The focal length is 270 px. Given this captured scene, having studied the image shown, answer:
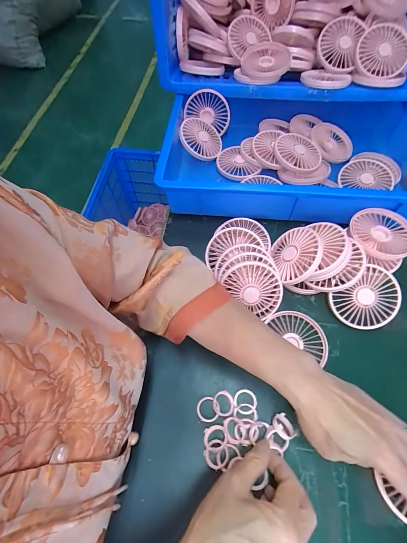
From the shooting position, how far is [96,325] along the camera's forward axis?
213 millimetres

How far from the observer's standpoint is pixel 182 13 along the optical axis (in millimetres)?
491

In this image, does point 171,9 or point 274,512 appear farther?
point 171,9

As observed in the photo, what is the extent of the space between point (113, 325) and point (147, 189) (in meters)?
1.004

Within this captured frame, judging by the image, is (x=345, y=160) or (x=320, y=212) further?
(x=345, y=160)

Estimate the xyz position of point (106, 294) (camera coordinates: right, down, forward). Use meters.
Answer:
(-0.083, 0.019, 0.228)

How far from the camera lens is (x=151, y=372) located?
0.352 meters

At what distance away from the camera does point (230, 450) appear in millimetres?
308

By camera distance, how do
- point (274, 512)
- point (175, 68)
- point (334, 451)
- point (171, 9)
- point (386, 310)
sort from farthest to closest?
1. point (175, 68)
2. point (171, 9)
3. point (386, 310)
4. point (334, 451)
5. point (274, 512)

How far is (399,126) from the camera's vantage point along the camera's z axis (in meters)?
0.528

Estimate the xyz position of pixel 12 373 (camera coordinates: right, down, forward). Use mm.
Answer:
(-109, 58, 151)

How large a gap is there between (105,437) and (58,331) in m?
0.097

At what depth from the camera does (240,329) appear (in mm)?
274

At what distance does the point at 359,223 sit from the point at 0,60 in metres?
2.633

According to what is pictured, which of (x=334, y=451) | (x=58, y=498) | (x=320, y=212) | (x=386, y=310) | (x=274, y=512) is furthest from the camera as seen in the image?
(x=320, y=212)

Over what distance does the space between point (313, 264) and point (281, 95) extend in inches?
13.43

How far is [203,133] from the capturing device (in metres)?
0.507

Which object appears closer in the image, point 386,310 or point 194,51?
point 386,310

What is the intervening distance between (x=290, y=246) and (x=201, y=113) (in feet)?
1.051

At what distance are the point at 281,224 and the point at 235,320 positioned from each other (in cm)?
24.2

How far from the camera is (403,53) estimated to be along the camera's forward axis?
0.452m

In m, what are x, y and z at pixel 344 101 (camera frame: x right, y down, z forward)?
(0.256, -0.309, 0.484)

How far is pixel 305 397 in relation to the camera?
25.5 centimetres
